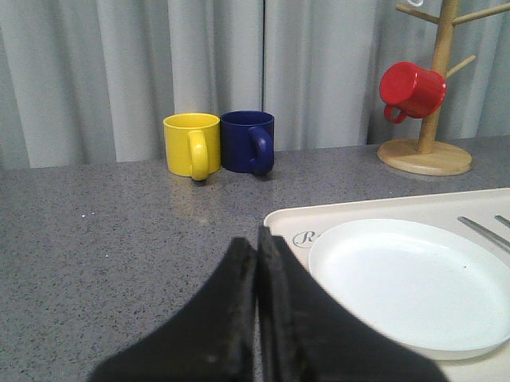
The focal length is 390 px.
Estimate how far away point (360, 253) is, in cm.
42.3
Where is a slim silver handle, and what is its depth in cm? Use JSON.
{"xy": [488, 234], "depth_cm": 45.3}
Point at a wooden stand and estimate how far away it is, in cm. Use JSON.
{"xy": [424, 155], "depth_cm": 66.0}
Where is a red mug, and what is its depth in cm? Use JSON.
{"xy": [411, 89], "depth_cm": 55.3}
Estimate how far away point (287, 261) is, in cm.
9.9
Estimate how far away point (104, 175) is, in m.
0.62
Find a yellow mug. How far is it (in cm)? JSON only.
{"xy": [192, 133], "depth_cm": 57.8}
